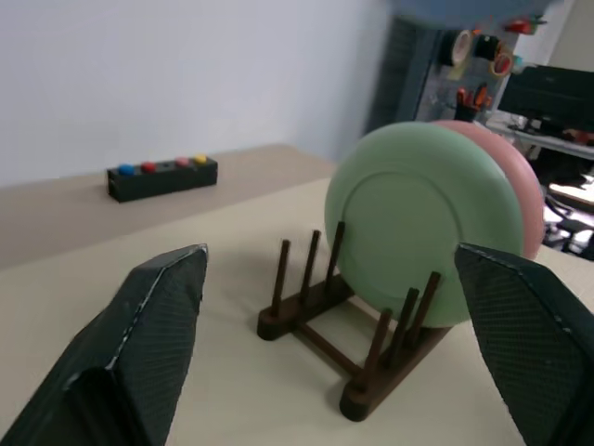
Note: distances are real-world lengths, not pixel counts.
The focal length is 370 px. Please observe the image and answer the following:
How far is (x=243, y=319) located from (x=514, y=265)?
0.951 feet

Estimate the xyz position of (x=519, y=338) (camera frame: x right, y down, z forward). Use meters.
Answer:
(0.044, 0.023, 0.073)

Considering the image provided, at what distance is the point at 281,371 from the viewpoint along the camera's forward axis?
0.961 feet

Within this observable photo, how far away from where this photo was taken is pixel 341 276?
39.4 centimetres

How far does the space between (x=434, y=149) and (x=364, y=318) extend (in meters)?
0.179

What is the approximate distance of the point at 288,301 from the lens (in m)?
0.350

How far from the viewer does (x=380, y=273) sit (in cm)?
32.8

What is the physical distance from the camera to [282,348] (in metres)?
0.315

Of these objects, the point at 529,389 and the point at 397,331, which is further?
the point at 397,331

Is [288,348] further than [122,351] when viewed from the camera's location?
Yes

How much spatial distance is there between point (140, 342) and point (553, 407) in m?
0.073

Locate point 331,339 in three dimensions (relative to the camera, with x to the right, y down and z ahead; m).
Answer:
(0.031, 0.102, 0.329)

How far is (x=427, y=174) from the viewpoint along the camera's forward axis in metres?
0.278

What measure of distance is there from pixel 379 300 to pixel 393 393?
79 millimetres

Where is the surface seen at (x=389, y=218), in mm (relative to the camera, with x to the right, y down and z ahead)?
(77, -6, 308)

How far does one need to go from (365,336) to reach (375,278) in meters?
0.056

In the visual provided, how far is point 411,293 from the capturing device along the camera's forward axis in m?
0.286

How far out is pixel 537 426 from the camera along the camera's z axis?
0.069 m

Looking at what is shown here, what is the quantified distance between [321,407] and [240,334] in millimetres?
93

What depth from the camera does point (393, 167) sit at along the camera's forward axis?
29.2cm
